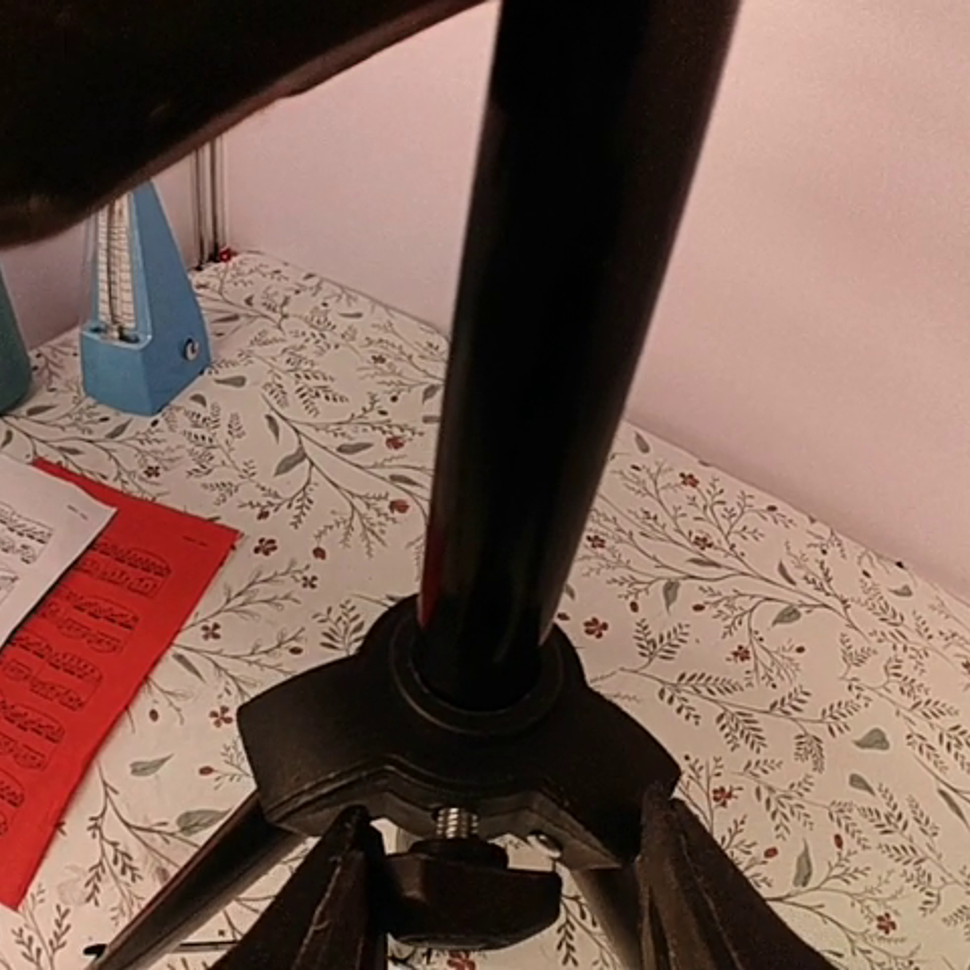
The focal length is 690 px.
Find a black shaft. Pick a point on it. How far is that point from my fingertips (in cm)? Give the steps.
Where the fingertips would meet: at (513, 833), depth ≈ 9.3 cm
Black shaft: at (603, 89), depth ≈ 4.3 cm
Forward = object depth - fingertip depth = 4.3 - 9.3 = -5.0 cm
Right of the fingertips ≈ 0.6 cm
Down from the fingertips ≈ -8.0 cm
Distance = √(forward² + right² + down²) = √((-5.0)² + 0.6² + (-8.0)²) = 9.5 cm
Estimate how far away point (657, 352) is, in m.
0.599
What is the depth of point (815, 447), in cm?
56.0
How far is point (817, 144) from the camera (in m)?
0.435
